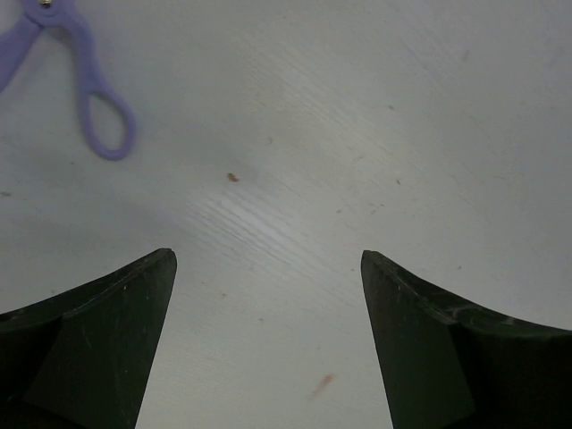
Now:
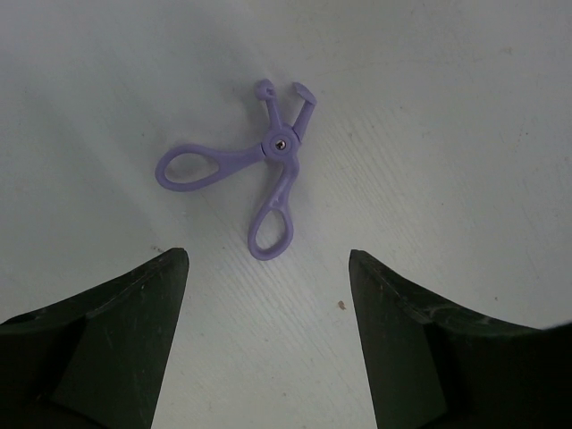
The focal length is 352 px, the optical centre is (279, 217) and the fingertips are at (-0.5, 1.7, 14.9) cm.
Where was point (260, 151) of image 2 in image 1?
[27, 21]
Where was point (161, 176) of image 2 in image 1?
out of view
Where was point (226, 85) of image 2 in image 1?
out of view
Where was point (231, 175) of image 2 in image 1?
[20, 70]
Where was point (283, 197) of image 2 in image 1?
[93, 72]
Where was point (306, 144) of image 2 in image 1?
out of view
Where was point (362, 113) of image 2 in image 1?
out of view
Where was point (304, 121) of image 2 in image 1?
out of view
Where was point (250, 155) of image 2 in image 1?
[19, 31]
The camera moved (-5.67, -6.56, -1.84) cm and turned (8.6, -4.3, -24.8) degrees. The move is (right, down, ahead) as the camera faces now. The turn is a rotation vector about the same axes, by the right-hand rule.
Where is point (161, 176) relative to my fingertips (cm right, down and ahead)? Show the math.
In image 1: out of view, so can't triangulate
Depth ≈ 19.2 cm
Right of the camera = (x − centre x) × depth ÷ focal length = (161 − 279) × 19.2 ÷ 352 = -6.4 cm
Down from the camera = (y − centre y) × depth ÷ focal length = (176 − 217) × 19.2 ÷ 352 = -2.2 cm
Offset = (right, down, depth) − fingertips = (-6.4, -2.2, 19.2) − (-0.5, 1.7, 14.9) = (-5.9, -3.9, 4.3) cm
Between the fingers? no
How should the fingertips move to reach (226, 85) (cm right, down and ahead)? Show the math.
In image 1: out of view, so can't triangulate
Depth ≈ 18.0 cm
Right of the camera = (x − centre x) × depth ÷ focal length = (226 − 279) × 18.0 ÷ 352 = -2.7 cm
Down from the camera = (y − centre y) × depth ÷ focal length = (85 − 217) × 18.0 ÷ 352 = -6.8 cm
Offset = (right, down, depth) − fingertips = (-2.7, -6.8, 18.0) − (-0.5, 1.7, 14.9) = (-2.2, -8.5, 3.1) cm
Between the fingers? no
